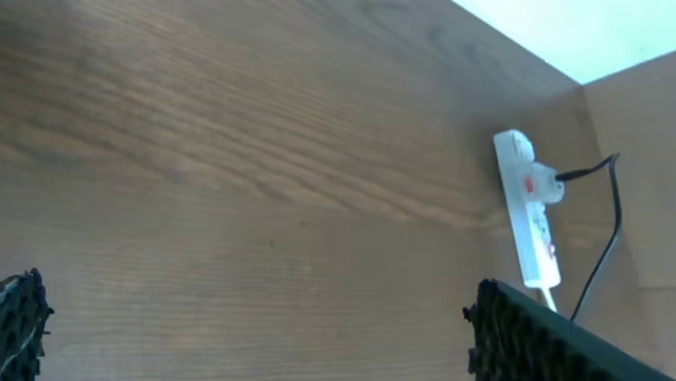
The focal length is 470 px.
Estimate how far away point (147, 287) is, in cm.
30.0
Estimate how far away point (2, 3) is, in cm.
29.4
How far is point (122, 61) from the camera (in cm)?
33.6
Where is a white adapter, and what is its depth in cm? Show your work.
Location: (532, 186)
Edges: (522, 133), (554, 286)
Size in the image = sqrt((554 - 522)^2 + (286 - 133)^2) = 156 px
Real size ≈ 20.2 cm
Depth = focal length * real size / size in the image = 470 * 20.2 / 156 = 60.9 cm
